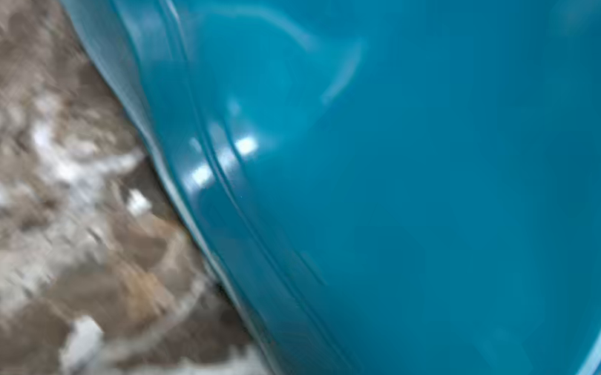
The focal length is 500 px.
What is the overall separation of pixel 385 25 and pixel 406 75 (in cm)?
1.5

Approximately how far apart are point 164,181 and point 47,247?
3.4 centimetres

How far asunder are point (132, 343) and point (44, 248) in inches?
1.24

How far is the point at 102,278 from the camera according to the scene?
4.81 inches

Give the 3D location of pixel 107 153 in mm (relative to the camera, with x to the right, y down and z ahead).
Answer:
(-53, -9, 129)

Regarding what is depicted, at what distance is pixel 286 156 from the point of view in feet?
0.445

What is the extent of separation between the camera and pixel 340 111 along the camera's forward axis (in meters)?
0.144

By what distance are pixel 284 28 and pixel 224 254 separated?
58 millimetres

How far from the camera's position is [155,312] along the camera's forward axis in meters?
0.125

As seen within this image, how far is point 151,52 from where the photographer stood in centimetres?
11.1

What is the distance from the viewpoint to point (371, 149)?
0.476 feet

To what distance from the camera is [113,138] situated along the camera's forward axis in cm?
13.1

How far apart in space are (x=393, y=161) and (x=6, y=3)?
0.119 metres

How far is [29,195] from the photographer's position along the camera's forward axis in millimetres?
119

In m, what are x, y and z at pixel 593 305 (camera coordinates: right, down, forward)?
(0.076, 0.029, 0.154)

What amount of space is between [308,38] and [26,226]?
88 mm

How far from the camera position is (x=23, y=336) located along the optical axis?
113 mm

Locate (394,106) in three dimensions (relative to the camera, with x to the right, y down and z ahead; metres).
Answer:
(0.025, -0.022, 0.150)
